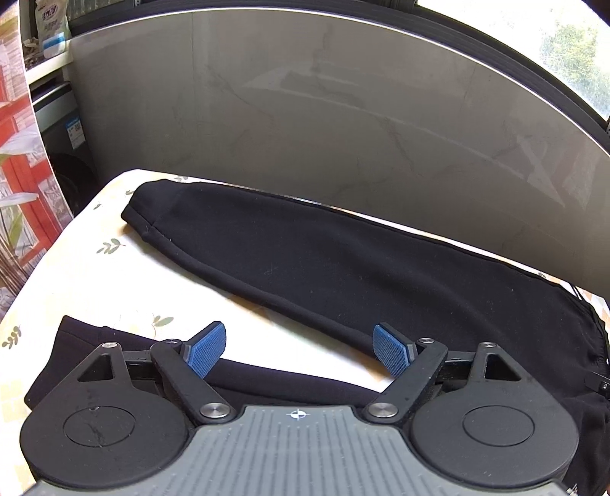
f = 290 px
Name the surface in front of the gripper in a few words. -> A pale cloth with a leaf pattern
Can you tell how far the point at <450, 244> is from the camera? Roughly is fine. -> 394 mm
Estimate the camera's range to the pale floral cloth located at <84, 275>. Roughly is fine. -> 302 mm
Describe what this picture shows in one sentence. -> A two-fingered gripper with blue pads is over a black garment with its long sleeves or legs spread out on a pale leaf-patterned cloth, with a shiny grey panel behind.
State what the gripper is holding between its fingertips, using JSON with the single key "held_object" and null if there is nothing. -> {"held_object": null}
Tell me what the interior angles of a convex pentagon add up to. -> The interior angles of a convex pentagon add up to 540 degrees.
the depth at the grey marble-look wall located at <343, 115>? Roughly is fine. -> 524 mm
Relative to the camera, is the point at <204, 93> nearer than the point at <78, 187>? -> yes
